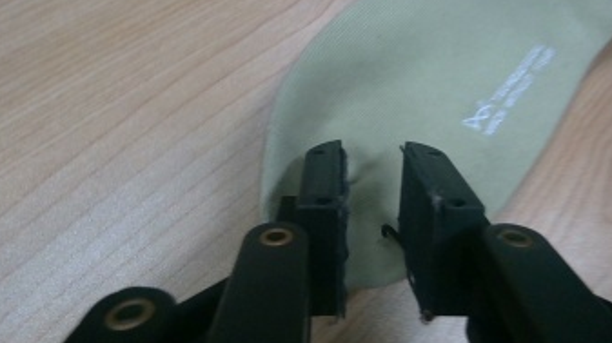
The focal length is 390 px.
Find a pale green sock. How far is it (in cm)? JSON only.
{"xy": [447, 64], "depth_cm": 12.4}
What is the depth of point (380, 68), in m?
0.12
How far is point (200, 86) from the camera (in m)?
0.13
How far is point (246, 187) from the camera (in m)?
0.12
